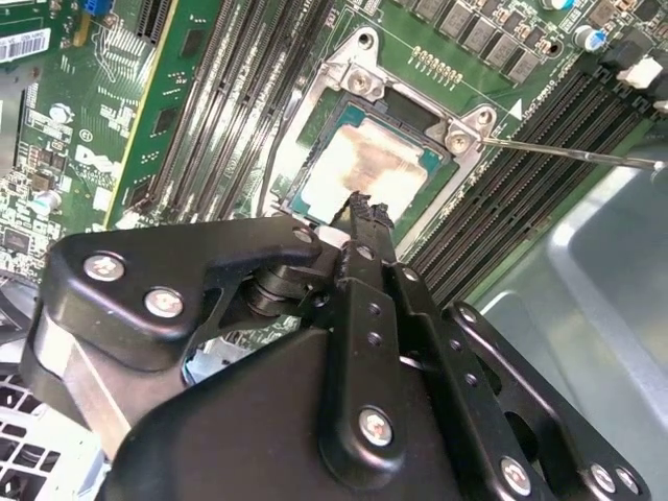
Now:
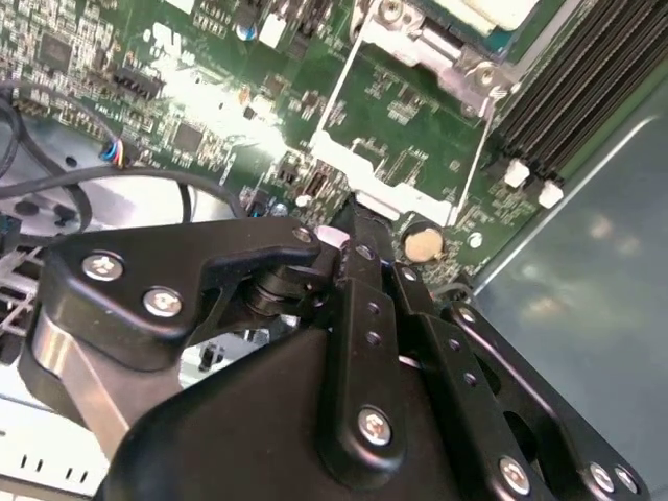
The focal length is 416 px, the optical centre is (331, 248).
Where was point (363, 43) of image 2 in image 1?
hidden
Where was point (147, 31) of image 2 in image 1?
[88, 228]
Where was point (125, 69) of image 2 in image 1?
hidden
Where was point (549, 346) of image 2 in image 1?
hidden
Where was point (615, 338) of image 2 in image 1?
hidden
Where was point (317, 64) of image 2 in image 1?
hidden
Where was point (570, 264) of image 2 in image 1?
hidden
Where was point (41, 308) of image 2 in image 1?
on the gripper
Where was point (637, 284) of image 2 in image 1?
hidden
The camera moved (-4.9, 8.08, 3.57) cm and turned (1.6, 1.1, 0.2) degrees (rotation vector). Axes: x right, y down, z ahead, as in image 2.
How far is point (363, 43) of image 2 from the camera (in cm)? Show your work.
Same point in image 1: hidden, so can't triangulate
Depth by eye ≈ 16.2 cm
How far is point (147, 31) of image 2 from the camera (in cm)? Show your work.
Same point in image 1: (88, 228)
Lens distortion: small
Without the rotation = (88, 228) rotated by (-1.6, -1.1, -0.2) degrees = (77, 240)
Parallax in y = 240 − 31 = 209 px
Pixels from centre = 240 − 248 = -8 px
Depth = (focal length × move down − pixels from centre × move ahead) ÷ parallax = (416 × 8.08 − (-8) × 3.57) ÷ 209 = (3361.28 − (-28.56)) ÷ 209 = 3389.84 ÷ 209 = 16.2 cm
